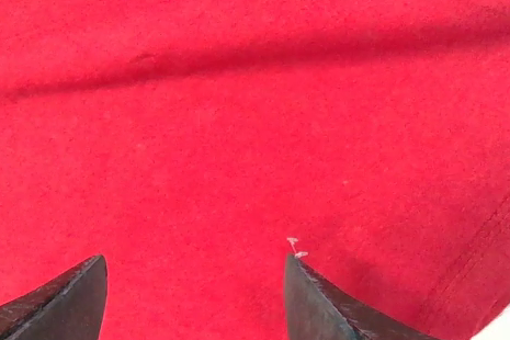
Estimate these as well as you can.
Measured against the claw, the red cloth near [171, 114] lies left.
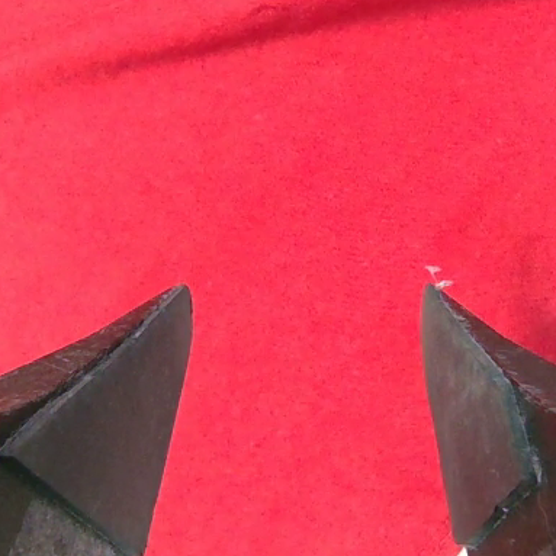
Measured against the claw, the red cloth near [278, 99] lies left.
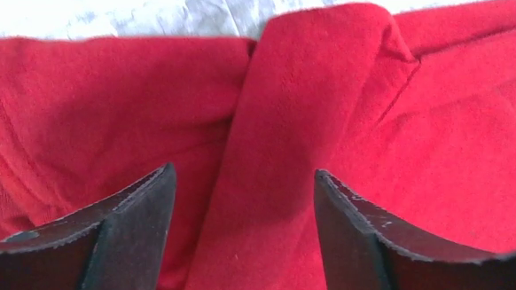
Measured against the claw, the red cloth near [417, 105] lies right.
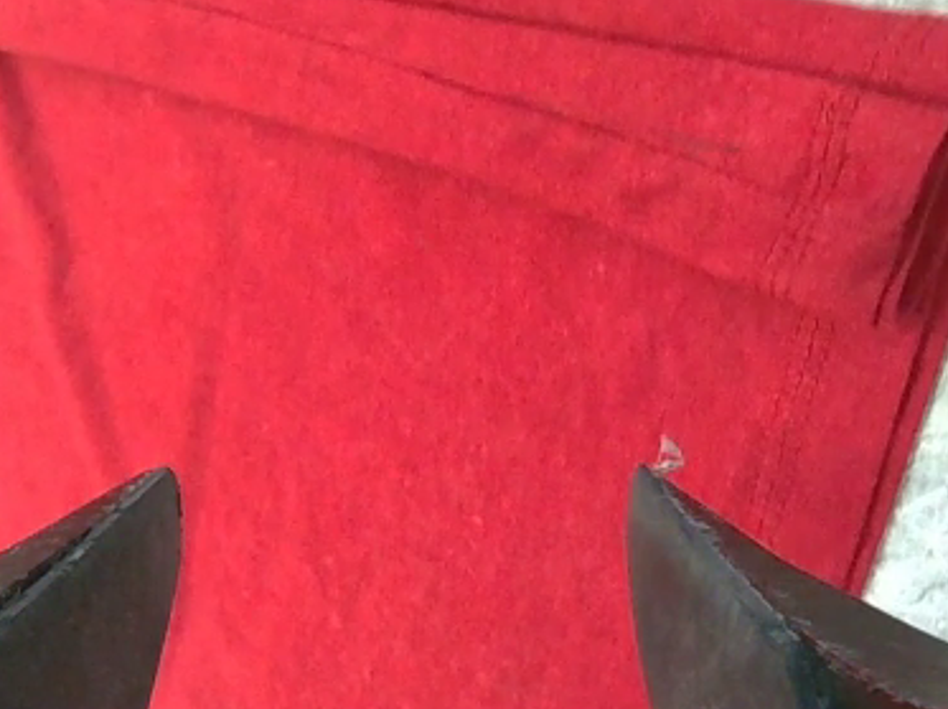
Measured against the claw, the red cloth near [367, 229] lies left.
